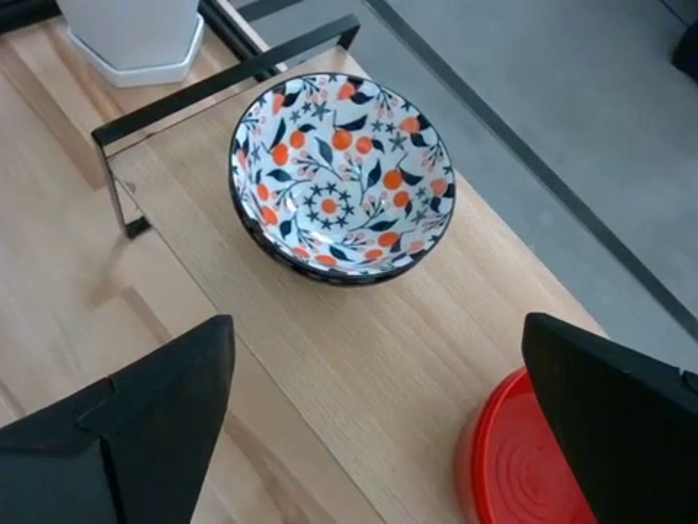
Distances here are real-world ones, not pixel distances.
Query: Report the point-to-point distance between the spot at pixel (541, 236) and the spot at pixel (436, 486).
Result: about 1.523 metres
Query: Estimate depth: the spot at pixel (380, 210).
Result: about 0.286 metres
Query: Does the spot at pixel (96, 187) appear closer to the camera than the spot at pixel (92, 389) in this picture?
Result: no
Query: For this image, determine the depth of the spot at pixel (399, 74).
Result: about 1.779 metres
Query: I'd like the distance from the camera to the spot at pixel (144, 414).
Result: about 0.065 metres
Query: In this picture, how far from the camera is the spot at pixel (541, 236)?
Result: about 1.638 metres
Query: Estimate depth: the spot at pixel (436, 486).
Result: about 0.262 metres
